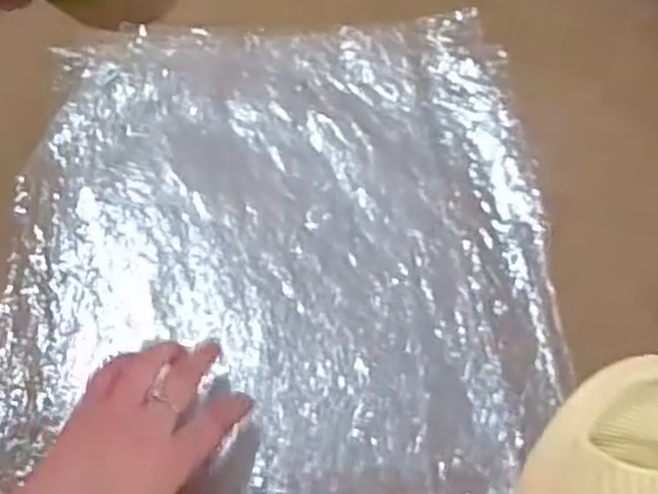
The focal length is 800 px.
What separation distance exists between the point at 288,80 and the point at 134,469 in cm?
35.9

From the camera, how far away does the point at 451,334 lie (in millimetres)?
595

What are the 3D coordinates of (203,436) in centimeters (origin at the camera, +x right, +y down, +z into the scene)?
(-7.2, 10.9, 45.3)

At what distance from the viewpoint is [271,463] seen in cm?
52.6

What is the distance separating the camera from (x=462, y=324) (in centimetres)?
60.1

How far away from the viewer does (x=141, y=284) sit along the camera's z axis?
55.9 cm

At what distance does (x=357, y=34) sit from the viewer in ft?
2.28

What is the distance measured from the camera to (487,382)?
58.7 centimetres

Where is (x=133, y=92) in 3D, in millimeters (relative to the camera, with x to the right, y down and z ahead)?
(-154, -122, 618)

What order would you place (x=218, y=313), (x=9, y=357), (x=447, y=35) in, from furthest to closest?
(x=447, y=35) > (x=218, y=313) > (x=9, y=357)

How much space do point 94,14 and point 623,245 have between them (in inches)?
19.27

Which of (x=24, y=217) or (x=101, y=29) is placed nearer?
(x=24, y=217)

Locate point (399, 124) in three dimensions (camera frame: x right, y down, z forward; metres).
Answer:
(0.052, -0.097, 0.664)

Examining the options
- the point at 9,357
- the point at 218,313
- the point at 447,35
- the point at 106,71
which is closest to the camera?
the point at 9,357

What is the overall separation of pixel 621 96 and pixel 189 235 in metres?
0.41

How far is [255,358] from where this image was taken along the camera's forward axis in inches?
21.86

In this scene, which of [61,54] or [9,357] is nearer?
[9,357]

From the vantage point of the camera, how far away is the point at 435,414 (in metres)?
0.57

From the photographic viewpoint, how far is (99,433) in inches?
16.71

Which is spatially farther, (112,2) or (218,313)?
(112,2)

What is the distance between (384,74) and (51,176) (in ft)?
0.94

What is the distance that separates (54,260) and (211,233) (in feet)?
0.39

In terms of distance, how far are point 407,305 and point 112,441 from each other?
0.823 feet
